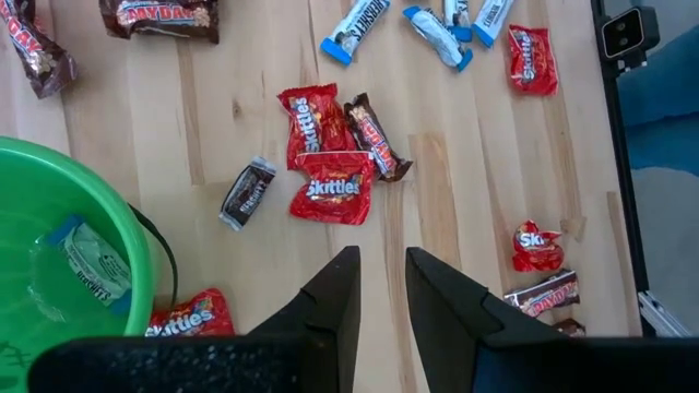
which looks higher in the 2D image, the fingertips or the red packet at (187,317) The fingertips.
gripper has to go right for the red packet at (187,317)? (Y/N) N.
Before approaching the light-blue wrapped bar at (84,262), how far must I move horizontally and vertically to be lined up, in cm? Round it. 23 centimetres left; 9 centimetres down.
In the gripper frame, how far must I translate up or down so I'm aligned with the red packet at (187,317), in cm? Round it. 15 centimetres down.
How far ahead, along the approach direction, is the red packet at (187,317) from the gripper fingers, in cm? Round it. 16 centimetres.
